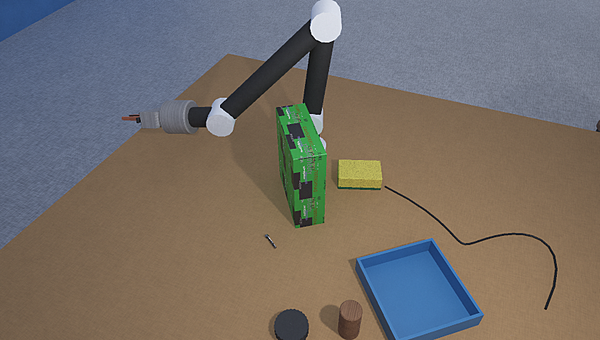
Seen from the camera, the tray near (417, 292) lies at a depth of 742 mm.
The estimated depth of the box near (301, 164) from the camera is 740 mm.
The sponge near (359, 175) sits 915 mm from the camera.
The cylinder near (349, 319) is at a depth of 641 mm.
